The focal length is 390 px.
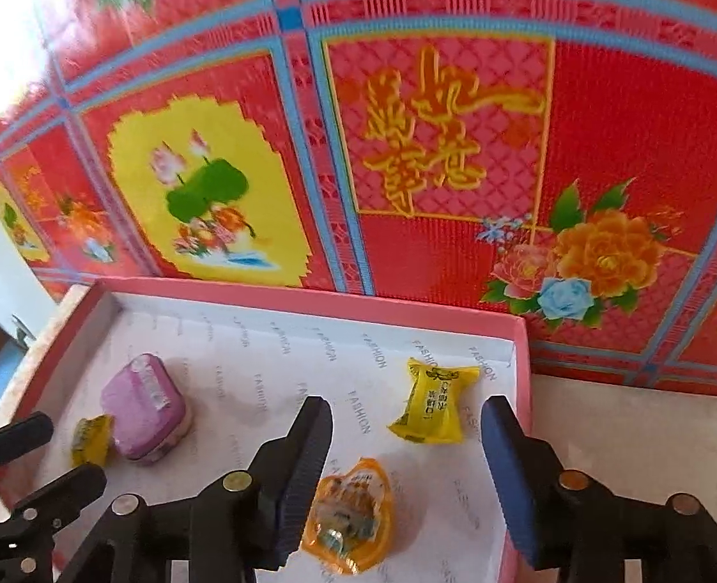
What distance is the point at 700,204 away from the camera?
8.6 centimetres

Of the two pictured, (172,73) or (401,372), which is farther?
(401,372)

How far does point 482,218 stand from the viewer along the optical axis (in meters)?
0.13

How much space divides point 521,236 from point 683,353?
10.1 cm

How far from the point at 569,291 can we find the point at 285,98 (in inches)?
4.87

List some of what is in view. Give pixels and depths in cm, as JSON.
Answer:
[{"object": "bare marbled tabletop", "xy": [696, 451], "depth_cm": 11.8}]

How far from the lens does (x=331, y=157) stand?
0.423ft

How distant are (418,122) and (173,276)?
0.18 m

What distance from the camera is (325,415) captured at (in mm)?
110

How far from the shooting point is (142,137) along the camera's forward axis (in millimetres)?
149

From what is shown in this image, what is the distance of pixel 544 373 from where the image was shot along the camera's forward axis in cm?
17.6

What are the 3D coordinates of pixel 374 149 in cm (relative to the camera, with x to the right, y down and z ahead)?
(0.4, -4.6, 12.1)

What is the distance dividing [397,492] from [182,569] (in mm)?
107

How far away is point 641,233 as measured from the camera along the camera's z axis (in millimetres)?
104

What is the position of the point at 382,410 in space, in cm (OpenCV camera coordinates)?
(1.0, 5.3, 16.9)

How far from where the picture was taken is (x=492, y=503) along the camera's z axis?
5.15 inches

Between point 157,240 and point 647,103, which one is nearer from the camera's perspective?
point 647,103

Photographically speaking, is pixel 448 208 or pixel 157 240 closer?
pixel 448 208
